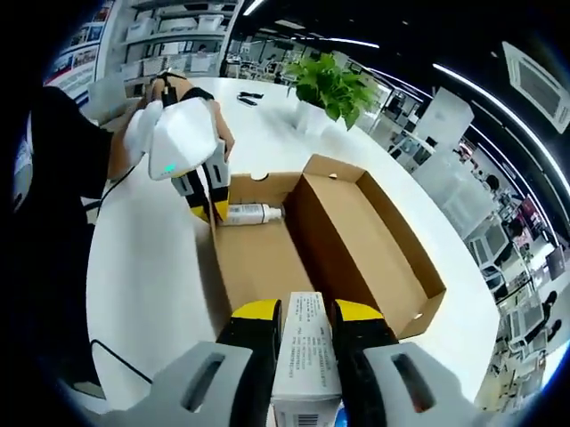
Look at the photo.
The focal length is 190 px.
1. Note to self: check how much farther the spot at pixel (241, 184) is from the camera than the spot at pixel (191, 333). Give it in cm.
10.1 centimetres behind.
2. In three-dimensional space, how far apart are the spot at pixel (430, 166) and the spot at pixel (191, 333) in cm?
Around 299.8 centimetres, point to point.
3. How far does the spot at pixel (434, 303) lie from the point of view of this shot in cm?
The spot at pixel (434, 303) sits about 21.7 centimetres away.
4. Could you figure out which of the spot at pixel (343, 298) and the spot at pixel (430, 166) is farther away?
The spot at pixel (430, 166) is deeper.
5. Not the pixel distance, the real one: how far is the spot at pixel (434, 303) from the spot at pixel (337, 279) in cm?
Close to 16.9 centimetres.
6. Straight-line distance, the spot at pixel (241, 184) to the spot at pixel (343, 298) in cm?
That's roughly 23.2 centimetres.
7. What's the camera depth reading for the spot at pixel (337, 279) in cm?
Depth: 26.2 centimetres.
